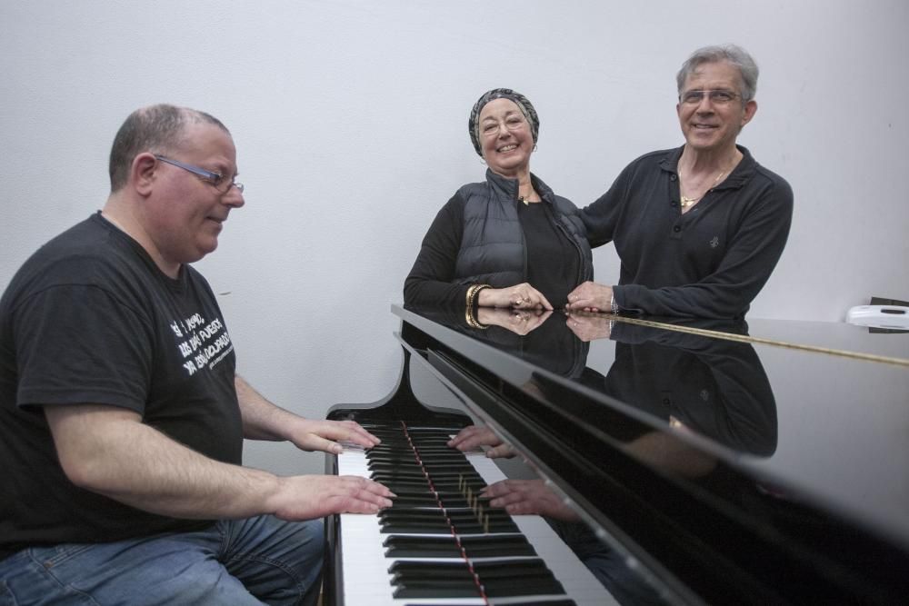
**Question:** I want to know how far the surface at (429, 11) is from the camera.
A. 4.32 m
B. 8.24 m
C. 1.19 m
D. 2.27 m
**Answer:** D

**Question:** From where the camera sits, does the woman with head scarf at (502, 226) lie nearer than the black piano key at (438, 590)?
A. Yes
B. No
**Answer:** B

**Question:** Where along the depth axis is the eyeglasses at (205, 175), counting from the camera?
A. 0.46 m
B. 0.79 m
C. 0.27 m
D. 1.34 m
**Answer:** D

